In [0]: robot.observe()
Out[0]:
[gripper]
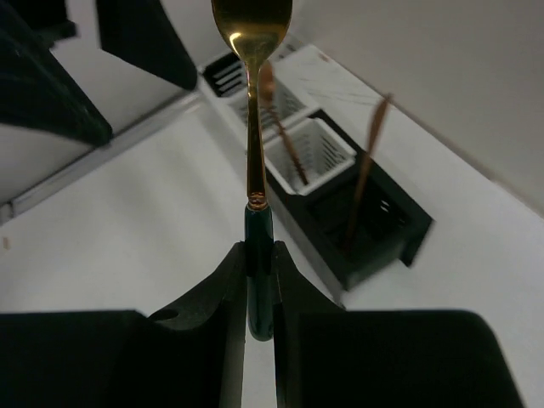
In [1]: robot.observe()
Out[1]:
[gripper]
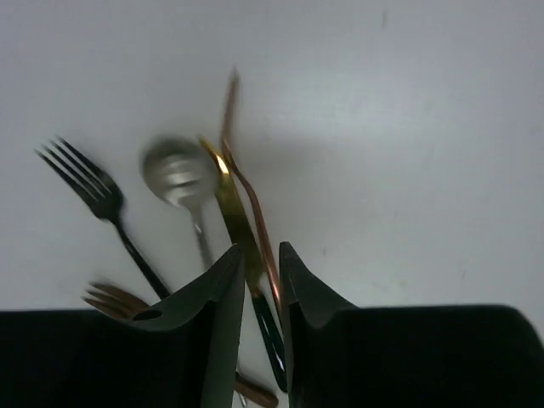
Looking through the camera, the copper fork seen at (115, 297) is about 24.9 centimeters away.
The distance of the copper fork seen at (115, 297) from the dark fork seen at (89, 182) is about 8.7 centimeters.
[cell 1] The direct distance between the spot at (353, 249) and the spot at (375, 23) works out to 14.7 centimeters.
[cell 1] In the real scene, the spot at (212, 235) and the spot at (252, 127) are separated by 8.0 centimeters, point to point.
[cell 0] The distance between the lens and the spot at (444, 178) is 47.0 centimeters.
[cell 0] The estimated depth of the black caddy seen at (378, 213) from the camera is 36.7 centimeters.
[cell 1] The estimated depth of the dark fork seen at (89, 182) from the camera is 23.2 centimeters.
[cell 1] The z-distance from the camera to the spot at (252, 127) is 22.4 centimeters.
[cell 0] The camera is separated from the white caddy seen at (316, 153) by 44.2 centimeters.
